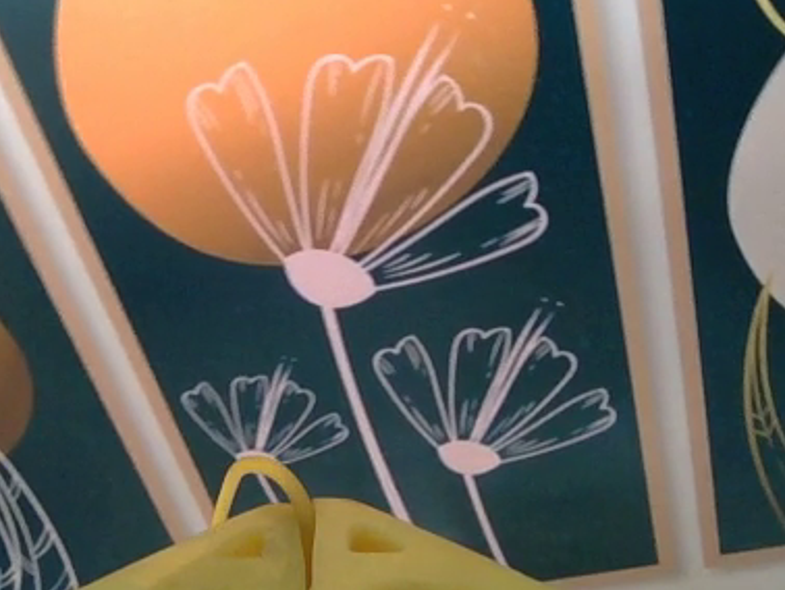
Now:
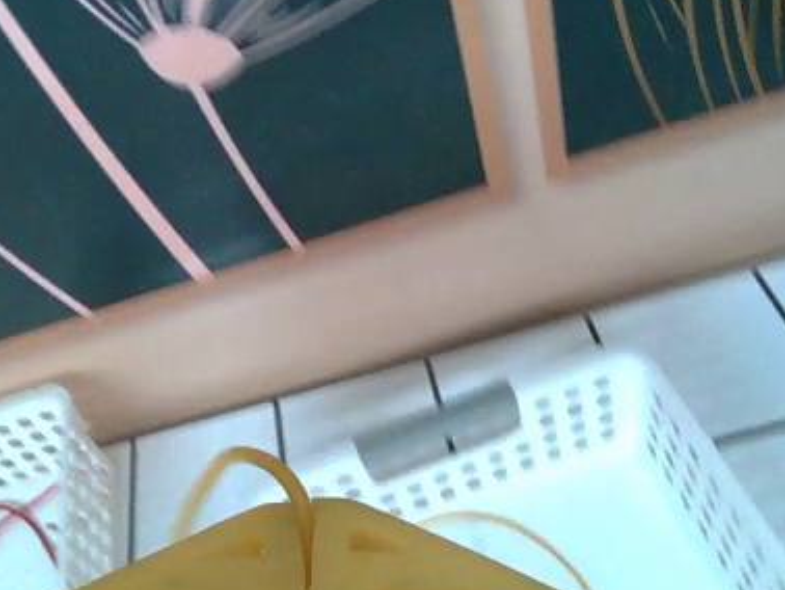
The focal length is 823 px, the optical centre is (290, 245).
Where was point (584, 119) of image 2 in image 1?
[733, 531]
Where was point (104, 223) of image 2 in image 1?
hidden
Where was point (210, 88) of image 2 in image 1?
[476, 477]
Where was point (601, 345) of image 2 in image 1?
out of view
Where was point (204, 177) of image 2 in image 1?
[460, 530]
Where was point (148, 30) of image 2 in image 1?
[447, 441]
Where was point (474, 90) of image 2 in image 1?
[654, 501]
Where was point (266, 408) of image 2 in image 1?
out of view
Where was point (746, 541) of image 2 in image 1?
out of view
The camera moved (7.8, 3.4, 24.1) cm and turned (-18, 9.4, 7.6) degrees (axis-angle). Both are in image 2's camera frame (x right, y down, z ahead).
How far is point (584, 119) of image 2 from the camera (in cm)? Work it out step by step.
Match in image 1: (733, 531)
Lens distortion: small
With the camera's turn undone = (733, 531) rotated by (18, -9.4, -7.6) degrees = (570, 207)
Shift in y = 207 - 119 = 88 px
Pixels from centre = 207 - 245 = -38 px
Depth = (focal length * move down - pixels from centre * move ahead) / shift = (823 * 3.4 - (-38) * 24.1) / 88 = (2798.2 - (-915.8)) / 88 = 3714 / 88 = 42.2 cm
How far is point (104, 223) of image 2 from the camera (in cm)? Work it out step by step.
Match in image 1: hidden, so can't triangulate
Estimated depth ~ 42.2 cm
